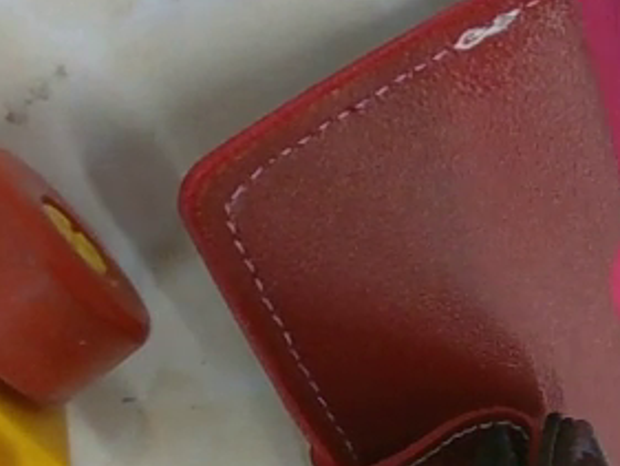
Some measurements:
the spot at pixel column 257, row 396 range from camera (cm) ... 14
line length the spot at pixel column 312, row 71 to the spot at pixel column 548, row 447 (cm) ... 6
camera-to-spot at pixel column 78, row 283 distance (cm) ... 11
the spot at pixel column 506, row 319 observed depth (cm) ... 14
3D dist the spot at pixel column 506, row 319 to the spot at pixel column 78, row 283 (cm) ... 6
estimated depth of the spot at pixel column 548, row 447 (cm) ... 13
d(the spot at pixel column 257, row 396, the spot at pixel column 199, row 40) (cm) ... 5
